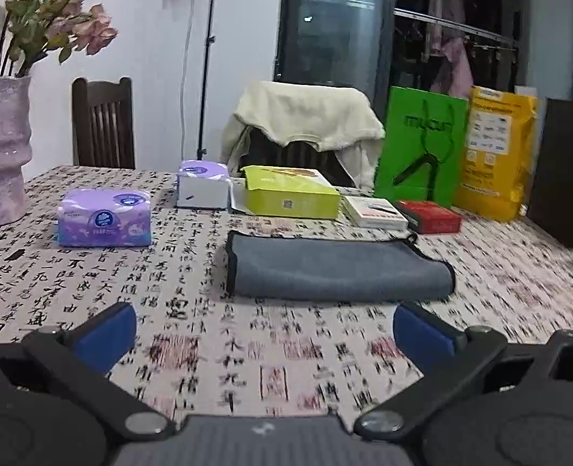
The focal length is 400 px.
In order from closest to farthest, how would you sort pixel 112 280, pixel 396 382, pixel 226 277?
pixel 396 382, pixel 112 280, pixel 226 277

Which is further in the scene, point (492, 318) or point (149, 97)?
point (149, 97)

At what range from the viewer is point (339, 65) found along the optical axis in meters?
2.31

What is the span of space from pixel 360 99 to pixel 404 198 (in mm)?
938

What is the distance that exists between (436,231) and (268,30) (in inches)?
69.17

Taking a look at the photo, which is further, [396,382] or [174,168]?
[174,168]

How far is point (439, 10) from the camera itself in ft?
9.98

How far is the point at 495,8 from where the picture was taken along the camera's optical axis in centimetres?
335.5

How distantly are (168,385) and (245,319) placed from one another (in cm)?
13.2

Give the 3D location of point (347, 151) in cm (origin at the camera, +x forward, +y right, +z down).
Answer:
(174.0, 27.2, -35.4)

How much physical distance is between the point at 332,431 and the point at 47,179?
3.204ft

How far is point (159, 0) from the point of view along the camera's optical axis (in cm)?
162.9

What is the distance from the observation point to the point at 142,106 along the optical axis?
5.306 ft

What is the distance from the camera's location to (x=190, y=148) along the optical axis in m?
2.05

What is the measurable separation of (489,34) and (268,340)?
3566 mm

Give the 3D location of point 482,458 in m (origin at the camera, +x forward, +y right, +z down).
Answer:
(0.049, 0.030, 0.034)

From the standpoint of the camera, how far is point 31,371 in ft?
0.26

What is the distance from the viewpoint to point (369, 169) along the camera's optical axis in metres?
1.78

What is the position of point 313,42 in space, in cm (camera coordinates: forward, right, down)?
(224.0, 17.5, -114.0)

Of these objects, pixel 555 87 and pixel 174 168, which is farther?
pixel 555 87

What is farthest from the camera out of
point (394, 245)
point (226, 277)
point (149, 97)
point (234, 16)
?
point (234, 16)

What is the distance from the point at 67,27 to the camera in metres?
0.51

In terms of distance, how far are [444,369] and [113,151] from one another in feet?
4.63
